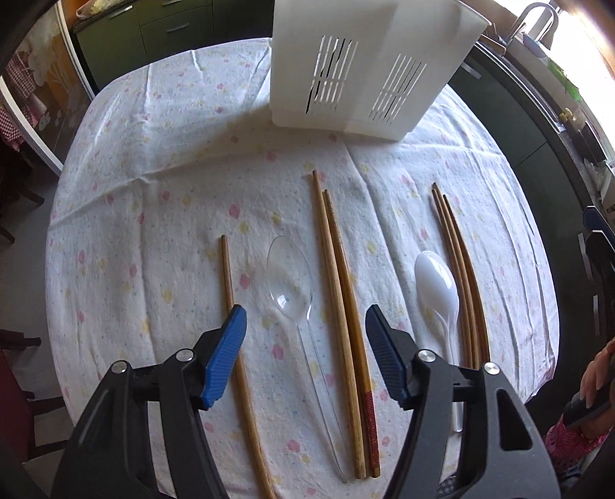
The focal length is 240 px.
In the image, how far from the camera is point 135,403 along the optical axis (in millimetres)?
52

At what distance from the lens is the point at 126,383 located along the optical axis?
53 mm

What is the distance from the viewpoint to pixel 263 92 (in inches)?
7.95

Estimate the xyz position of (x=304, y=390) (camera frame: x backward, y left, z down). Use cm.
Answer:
(-13.1, 0.1, 8.7)

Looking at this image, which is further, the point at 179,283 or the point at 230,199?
the point at 230,199

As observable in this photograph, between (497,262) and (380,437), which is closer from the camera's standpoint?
(380,437)

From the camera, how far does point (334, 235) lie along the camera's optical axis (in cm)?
16.2

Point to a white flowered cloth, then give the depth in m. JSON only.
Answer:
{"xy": [172, 172], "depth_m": 0.161}

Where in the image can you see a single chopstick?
[231,299]

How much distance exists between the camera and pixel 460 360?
149 mm

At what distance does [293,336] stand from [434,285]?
114mm

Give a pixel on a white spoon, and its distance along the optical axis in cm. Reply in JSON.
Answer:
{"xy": [438, 291], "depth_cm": 16.3}

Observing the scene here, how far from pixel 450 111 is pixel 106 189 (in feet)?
1.40

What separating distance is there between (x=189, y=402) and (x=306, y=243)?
12.2 centimetres

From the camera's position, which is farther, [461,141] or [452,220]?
[461,141]

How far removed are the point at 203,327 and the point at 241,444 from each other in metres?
0.08

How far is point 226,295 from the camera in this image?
0.464 feet

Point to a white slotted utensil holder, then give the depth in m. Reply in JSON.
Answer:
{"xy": [357, 65], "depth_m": 0.123}

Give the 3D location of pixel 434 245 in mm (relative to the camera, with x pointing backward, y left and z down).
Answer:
(-175, -107, -5)

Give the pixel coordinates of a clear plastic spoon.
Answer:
(292, 280)

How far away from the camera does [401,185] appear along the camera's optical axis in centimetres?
18.5

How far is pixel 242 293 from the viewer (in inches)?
5.65
